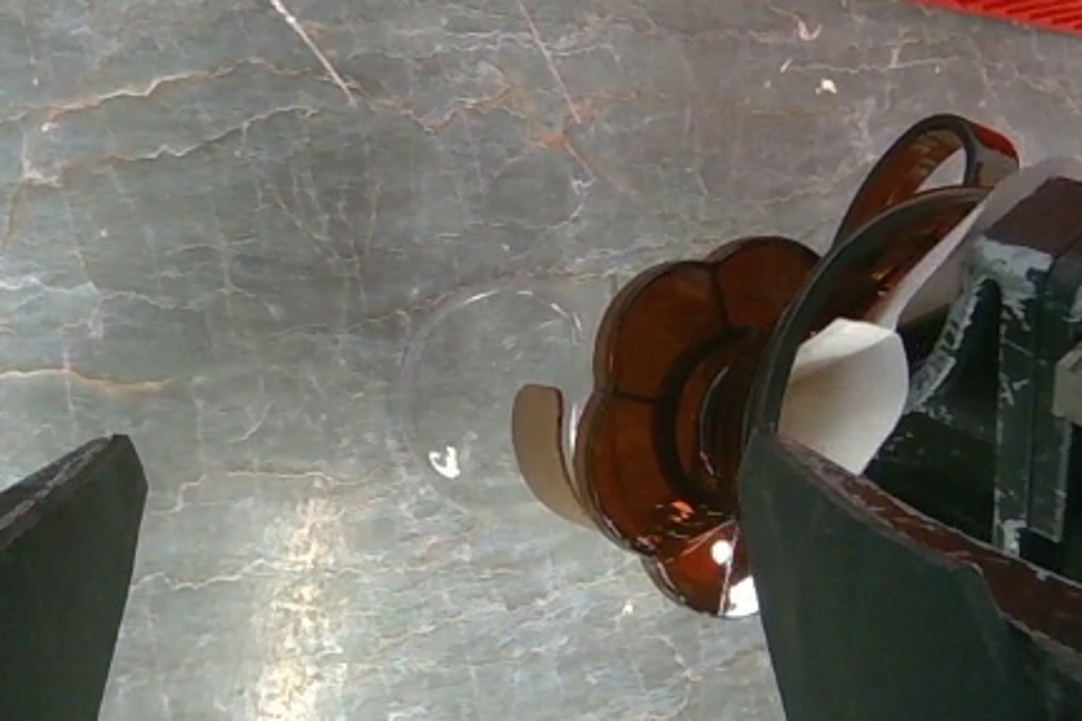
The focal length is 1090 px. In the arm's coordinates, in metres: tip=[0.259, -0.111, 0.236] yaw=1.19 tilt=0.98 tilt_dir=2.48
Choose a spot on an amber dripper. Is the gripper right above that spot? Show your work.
Amber dripper: pixel (699, 315)
Going straight down, the gripper lands at: (185, 412)
Gap right in the picture ≈ 0.102 m
Gap up in the picture ≈ 0.027 m
Picture right, in the arm's axes = (cos(yaw), sin(yaw)) = (cos(1.19), sin(1.19)) = (0.372, 0.928)
Picture up, in the arm's axes = (-sin(yaw), cos(yaw)) = (-0.928, 0.372)
Move = gap right * picture right + gap up * picture up = 0.102 * (0.372, 0.928) + 0.027 * (-0.928, 0.372) = (0.013, 0.105) m
New position = tip + move = (0.259, -0.111) + (0.013, 0.105) = (0.272, -0.006) m
Distance to move = sqrt(0.013^2 + 0.105^2) = 0.106 m
Lined up (within 0.02 m)? 0.106 >= 0.02, so no
